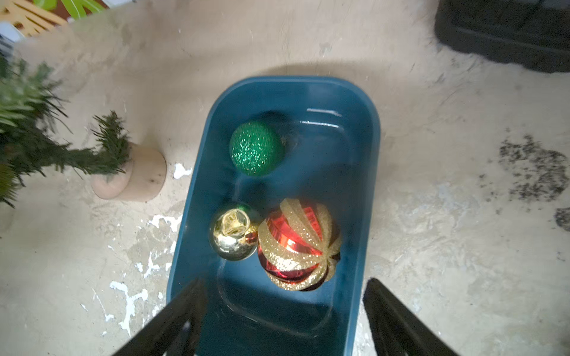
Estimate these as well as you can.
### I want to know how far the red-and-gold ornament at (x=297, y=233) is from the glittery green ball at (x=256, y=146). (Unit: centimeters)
About 9.1 cm

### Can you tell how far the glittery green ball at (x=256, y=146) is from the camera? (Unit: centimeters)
About 20.0 cm

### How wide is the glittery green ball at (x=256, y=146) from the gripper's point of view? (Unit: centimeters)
About 5.4 cm

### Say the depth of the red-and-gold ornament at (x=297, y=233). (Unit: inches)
About 6.2 in

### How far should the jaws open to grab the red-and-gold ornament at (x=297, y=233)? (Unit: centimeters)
About 6.7 cm

